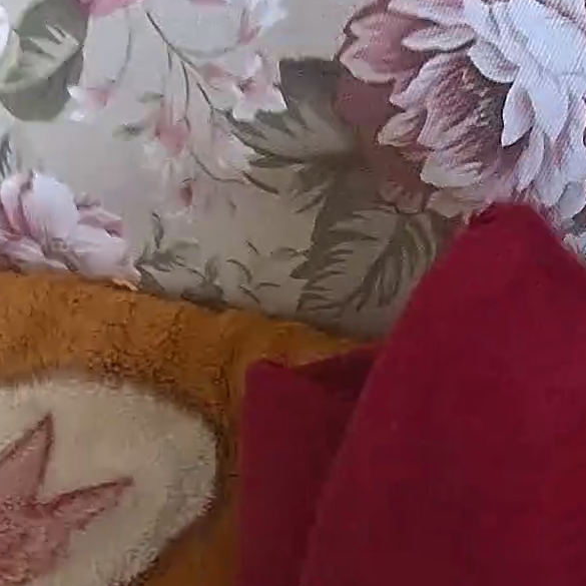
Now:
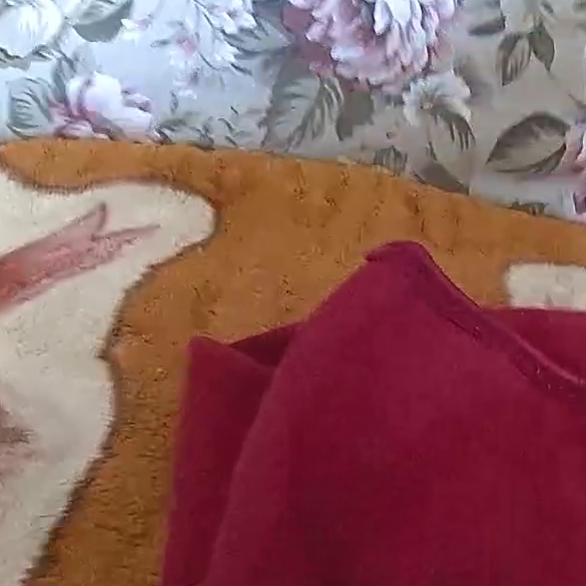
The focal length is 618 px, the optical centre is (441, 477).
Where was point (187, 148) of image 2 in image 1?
[182, 304]
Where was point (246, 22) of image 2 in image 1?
[270, 103]
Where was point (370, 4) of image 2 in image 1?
[497, 91]
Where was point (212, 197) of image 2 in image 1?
[215, 419]
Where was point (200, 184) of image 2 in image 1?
[197, 389]
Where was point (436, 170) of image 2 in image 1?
hidden
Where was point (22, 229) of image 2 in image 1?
out of view
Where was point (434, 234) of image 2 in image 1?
hidden
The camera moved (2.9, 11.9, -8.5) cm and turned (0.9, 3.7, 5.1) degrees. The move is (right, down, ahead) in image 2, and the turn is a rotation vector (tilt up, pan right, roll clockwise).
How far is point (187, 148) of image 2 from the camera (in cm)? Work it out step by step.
Same point in image 1: (182, 304)
Lens distortion: too large to triangulate
Depth by eye ≈ 25.3 cm
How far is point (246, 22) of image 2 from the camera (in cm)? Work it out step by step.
Same point in image 1: (270, 103)
Lens distortion: too large to triangulate
Depth by eye ≈ 21.8 cm
